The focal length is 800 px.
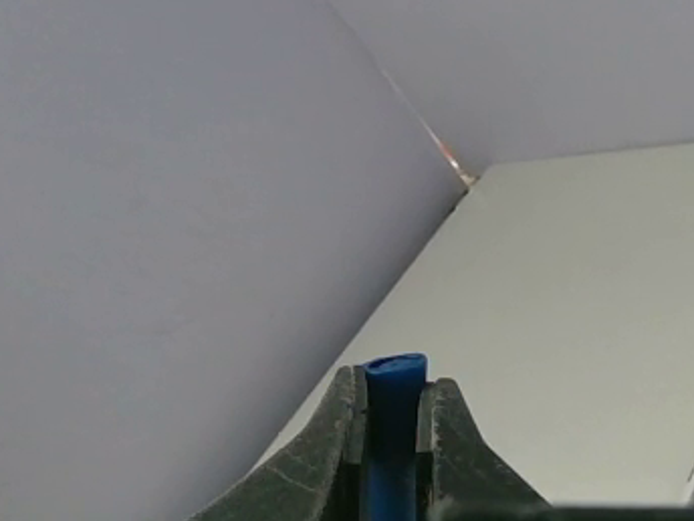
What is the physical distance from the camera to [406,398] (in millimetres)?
134

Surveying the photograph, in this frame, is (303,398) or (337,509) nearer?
(337,509)

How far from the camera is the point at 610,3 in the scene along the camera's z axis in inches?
26.15

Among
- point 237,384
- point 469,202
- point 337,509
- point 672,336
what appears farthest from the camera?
point 469,202

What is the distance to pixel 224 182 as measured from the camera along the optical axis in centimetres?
83.9

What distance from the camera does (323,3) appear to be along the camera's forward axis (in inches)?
35.43

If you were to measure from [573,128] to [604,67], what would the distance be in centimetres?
10.0

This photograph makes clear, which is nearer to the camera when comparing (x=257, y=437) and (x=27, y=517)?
(x=27, y=517)

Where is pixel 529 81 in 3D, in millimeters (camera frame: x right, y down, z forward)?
(187, -182, 803)

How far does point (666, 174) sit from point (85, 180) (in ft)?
1.76

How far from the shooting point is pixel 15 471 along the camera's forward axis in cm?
73.2

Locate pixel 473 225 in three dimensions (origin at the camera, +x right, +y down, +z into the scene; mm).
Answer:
(141, -39, 875)

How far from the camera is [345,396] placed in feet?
0.42

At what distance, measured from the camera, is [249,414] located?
855mm

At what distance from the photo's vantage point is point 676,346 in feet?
1.80

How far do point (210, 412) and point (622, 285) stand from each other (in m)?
0.44

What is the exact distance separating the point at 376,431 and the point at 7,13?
28.43 inches

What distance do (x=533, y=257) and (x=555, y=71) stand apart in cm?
18.5

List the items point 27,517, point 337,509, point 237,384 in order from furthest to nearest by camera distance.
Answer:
point 237,384 > point 27,517 > point 337,509

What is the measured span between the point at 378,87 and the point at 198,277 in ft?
1.02

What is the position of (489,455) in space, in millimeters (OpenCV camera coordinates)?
(18, 25, 101)

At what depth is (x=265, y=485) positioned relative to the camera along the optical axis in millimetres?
94

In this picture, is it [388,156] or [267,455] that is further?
[388,156]
